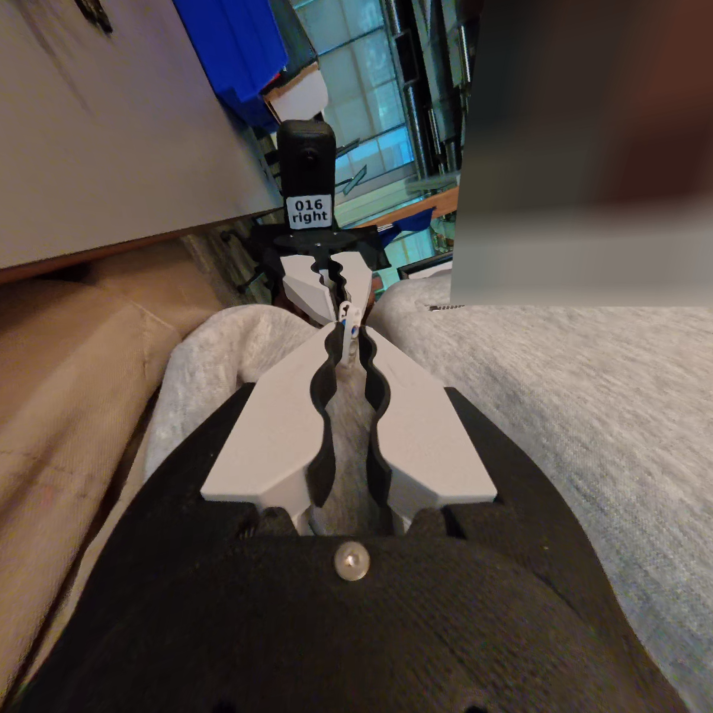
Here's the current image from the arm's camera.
[request] Which is farther from the spot the photo was taken from, pixel (40,504) or pixel (208,89)? Reply in plain English.
[reply] When pixel (40,504) and pixel (208,89) are compared by camera distance, the farther is pixel (208,89).
[request] What depth would a depth sensor at the camera report for the grey sweatshirt seen at (540,405)? Reply in plain English.
[reply] From the lens, the grey sweatshirt seen at (540,405) is about 11.4 cm away.
[request] Is the camera closer to pixel (192,65) than to pixel (239,344)? (Y/N)
[reply] N.
[request] Give the depth of pixel (623,386) relative to the camera. Reply in plain English.
[reply] From the viewpoint of this photo, pixel (623,386) is 10.9 cm away.
